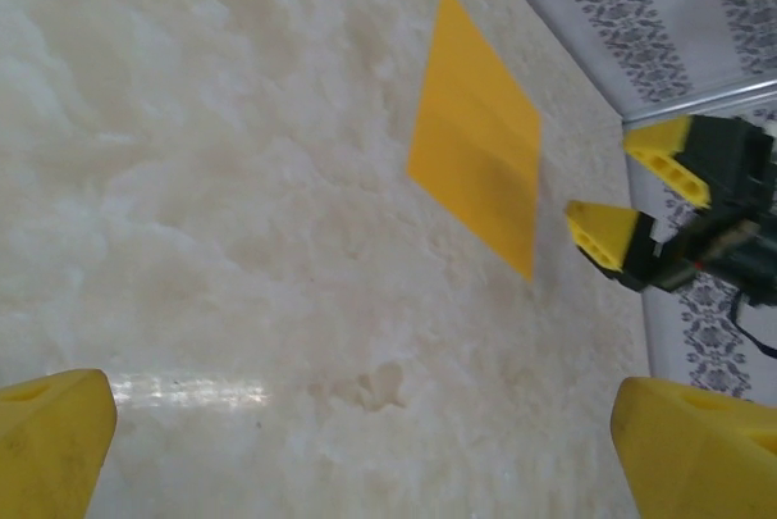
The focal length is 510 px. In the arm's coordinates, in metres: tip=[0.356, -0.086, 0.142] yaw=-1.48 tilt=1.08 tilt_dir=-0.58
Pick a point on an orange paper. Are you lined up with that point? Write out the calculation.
Orange paper: at (476, 137)
Where the gripper would land if it went straight down: (82, 385)
Error right in the image ≈ 0.280 m
Error up in the image ≈ 0.198 m
Image right, in the arm's axes = (cos(yaw), sin(yaw)) = (cos(-1.48), sin(-1.48)) = (0.091, -0.996)
Image up, in the arm's axes = (-sin(yaw), cos(yaw)) = (0.996, 0.091)
Move = error right × image right + error up × image up = 0.280 × (0.091, -0.996) + 0.198 × (0.996, 0.091) = (0.223, -0.261) m
New position = tip + move = (0.356, -0.086) + (0.223, -0.261) = (0.579, -0.347) m
Distance to move = √(0.223² + (-0.261)²) = 0.343 m
Lined up (within 0.02 m)? 0.343 ≥ 0.02, so no
